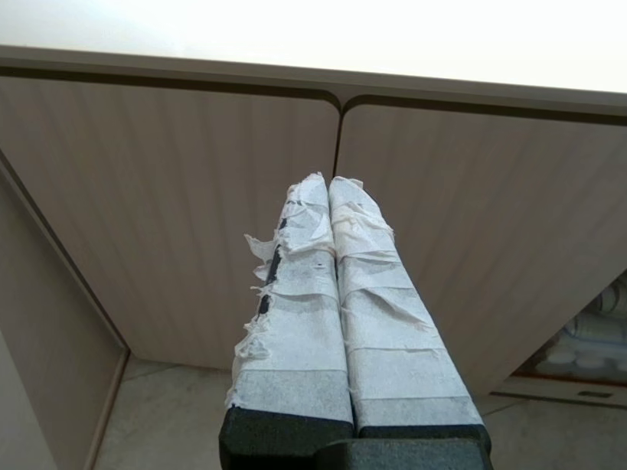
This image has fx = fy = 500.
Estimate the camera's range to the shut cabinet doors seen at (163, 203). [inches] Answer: approximately 26.6 in
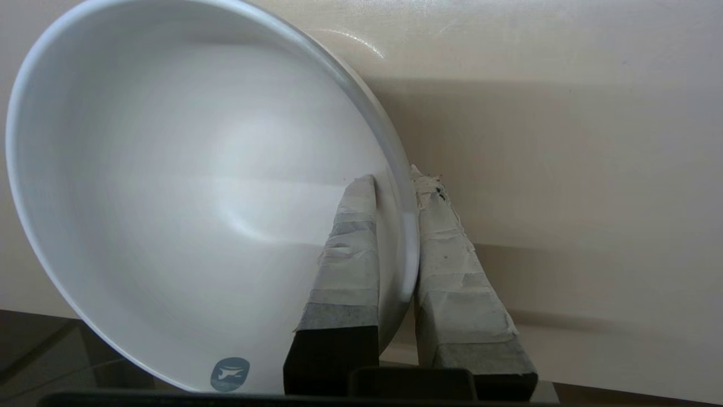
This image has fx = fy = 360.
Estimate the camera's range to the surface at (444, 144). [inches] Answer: approximately 6.3 in
